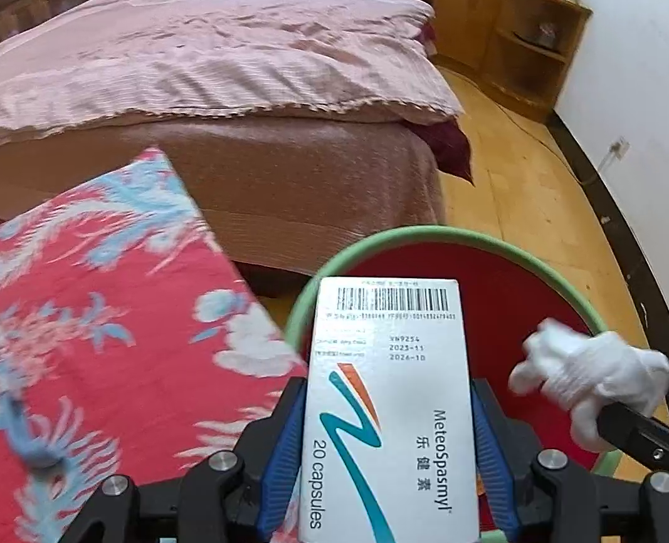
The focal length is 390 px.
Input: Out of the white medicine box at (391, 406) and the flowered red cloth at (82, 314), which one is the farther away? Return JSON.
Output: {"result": "flowered red cloth"}
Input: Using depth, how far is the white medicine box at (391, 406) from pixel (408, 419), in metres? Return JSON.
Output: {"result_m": 0.006}
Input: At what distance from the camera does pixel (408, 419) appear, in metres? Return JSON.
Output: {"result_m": 0.101}
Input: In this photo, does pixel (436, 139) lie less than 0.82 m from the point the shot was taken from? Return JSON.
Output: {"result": true}
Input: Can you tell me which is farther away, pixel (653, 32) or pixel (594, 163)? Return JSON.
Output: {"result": "pixel (594, 163)"}
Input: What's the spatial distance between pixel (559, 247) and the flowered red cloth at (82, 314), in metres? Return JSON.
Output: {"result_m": 1.340}
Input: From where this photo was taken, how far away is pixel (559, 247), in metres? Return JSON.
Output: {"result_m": 1.164}
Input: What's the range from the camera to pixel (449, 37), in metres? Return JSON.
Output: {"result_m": 2.275}
